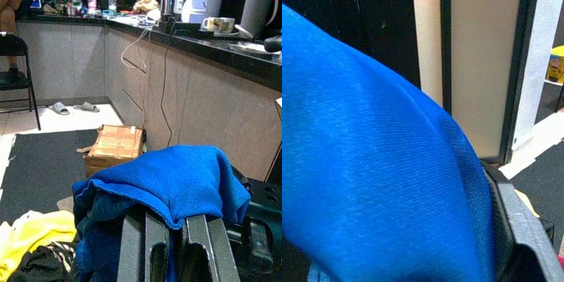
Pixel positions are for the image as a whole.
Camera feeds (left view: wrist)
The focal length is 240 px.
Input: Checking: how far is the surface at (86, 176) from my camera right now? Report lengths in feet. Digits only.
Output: 4.2
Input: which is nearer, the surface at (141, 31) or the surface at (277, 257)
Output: surface at (277, 257)
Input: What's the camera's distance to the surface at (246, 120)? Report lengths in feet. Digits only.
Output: 2.3
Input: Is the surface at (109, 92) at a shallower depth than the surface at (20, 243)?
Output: no
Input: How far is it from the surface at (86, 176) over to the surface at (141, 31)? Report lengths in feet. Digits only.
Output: 2.8
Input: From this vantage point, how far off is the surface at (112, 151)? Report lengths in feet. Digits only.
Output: 3.9
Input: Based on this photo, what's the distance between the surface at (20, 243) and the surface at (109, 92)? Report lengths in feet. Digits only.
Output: 5.5
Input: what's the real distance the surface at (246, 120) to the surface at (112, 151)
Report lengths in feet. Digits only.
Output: 2.2
